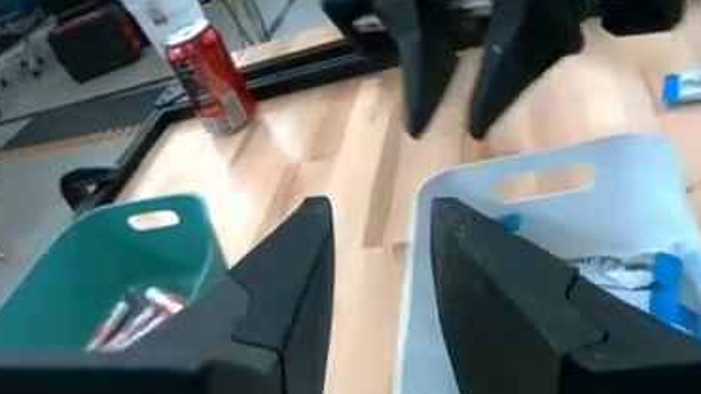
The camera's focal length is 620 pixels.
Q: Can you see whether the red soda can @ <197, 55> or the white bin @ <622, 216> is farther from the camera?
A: I'd go with the red soda can.
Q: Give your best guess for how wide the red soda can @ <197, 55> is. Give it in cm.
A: It's about 6.2 cm across.
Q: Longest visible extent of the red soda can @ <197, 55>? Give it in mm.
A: Estimated 126 mm.
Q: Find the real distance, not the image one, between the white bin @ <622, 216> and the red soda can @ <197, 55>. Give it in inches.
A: Best guess: 17.8 in.
